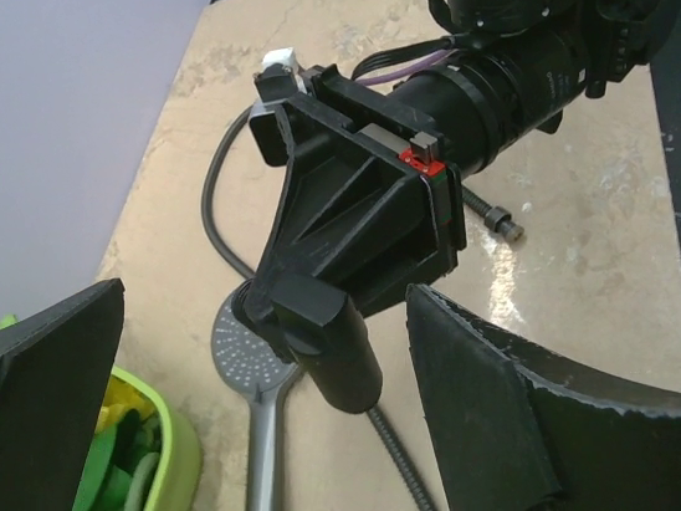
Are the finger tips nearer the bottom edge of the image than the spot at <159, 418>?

No.

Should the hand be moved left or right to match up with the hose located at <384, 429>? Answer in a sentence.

To grasp the hose located at <384, 429>, the jaws have to slide right.

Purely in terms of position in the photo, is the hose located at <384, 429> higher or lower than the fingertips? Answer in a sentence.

The hose located at <384, 429> is lower in the photo.

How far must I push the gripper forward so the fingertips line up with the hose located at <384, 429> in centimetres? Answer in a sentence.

The forward offset of the hose located at <384, 429> from the gripper's fingertips along the approach axis is 5.6 centimeters.

